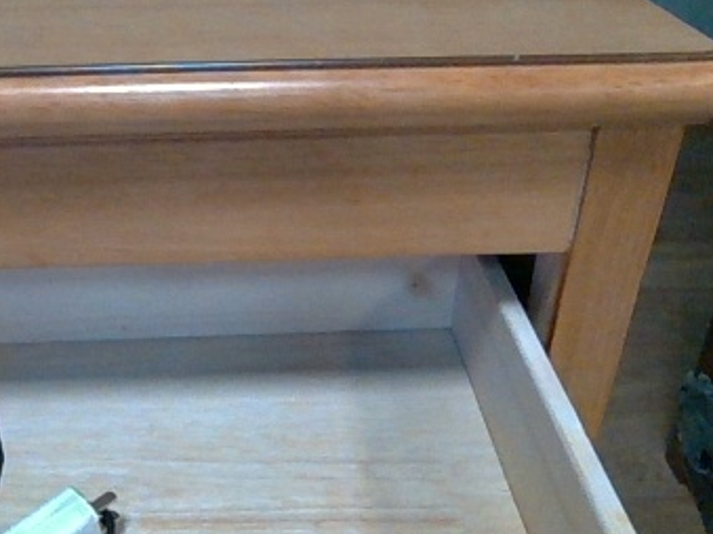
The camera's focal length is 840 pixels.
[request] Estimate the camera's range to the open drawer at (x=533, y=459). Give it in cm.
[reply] The camera is 36.1 cm from the open drawer at (x=533, y=459).
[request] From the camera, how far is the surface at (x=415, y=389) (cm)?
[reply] 44.3 cm or so.
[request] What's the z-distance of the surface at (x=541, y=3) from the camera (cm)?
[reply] Approximately 38.1 cm.
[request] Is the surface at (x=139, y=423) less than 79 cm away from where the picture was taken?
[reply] yes
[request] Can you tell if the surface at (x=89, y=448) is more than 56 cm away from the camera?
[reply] no
